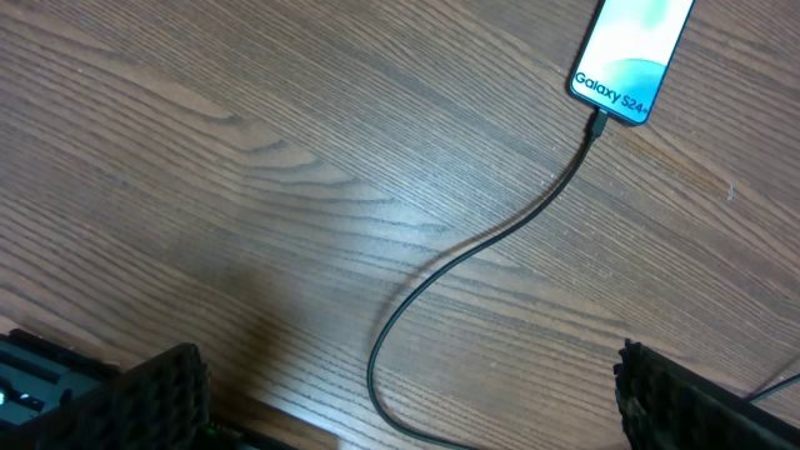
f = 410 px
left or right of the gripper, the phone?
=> Right.
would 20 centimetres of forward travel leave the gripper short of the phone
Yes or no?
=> Yes.
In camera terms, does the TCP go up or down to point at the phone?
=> Up.
